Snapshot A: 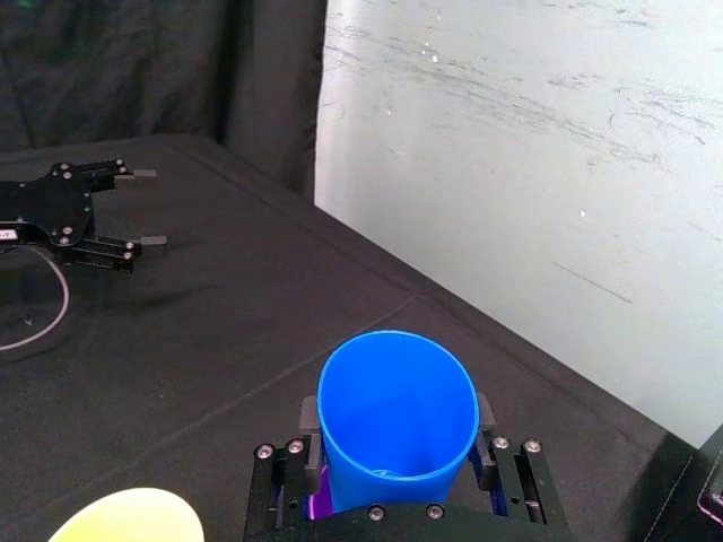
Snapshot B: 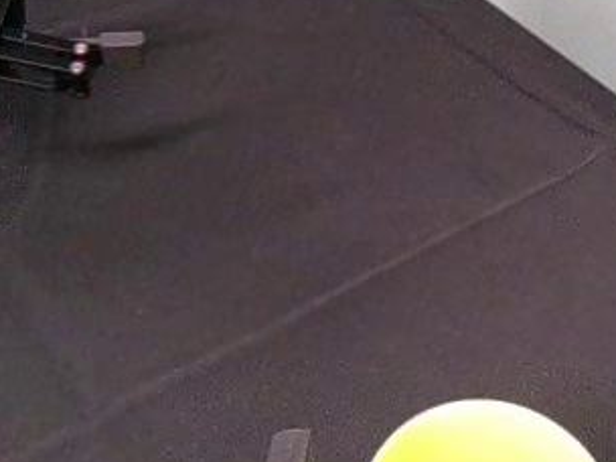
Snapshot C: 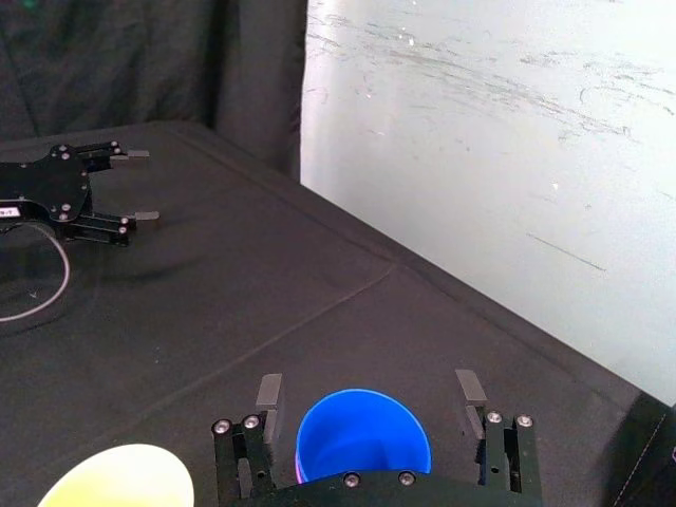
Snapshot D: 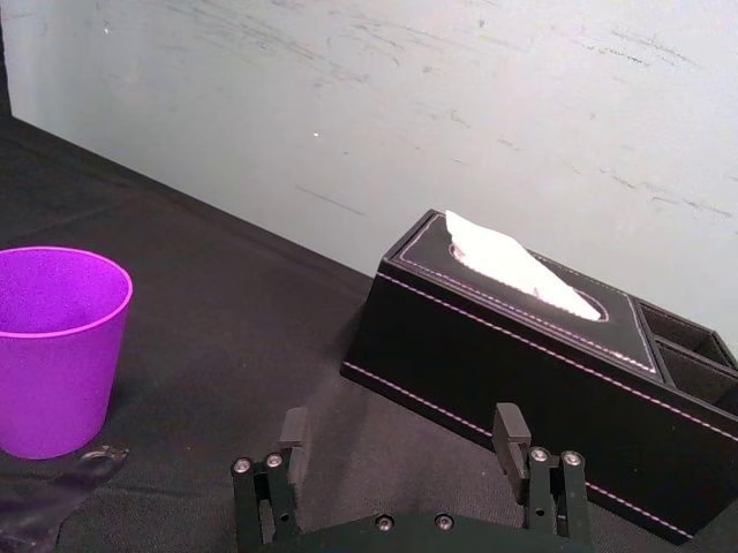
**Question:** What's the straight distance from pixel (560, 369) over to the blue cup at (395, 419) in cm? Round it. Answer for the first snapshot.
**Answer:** Around 28 cm.

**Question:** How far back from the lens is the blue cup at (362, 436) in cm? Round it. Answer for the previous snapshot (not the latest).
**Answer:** Depth: 25 cm.

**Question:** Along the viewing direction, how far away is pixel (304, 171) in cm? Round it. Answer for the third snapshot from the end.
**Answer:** Looks like 43 cm.

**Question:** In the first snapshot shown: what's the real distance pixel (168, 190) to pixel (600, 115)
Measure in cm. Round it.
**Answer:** I'd say 58 cm.

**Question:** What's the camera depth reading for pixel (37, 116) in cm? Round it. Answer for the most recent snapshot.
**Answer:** 85 cm, roughly.

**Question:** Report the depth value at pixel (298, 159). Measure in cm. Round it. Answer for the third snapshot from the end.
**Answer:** About 44 cm.

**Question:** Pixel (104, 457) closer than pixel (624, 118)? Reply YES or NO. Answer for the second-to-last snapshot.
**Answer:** YES

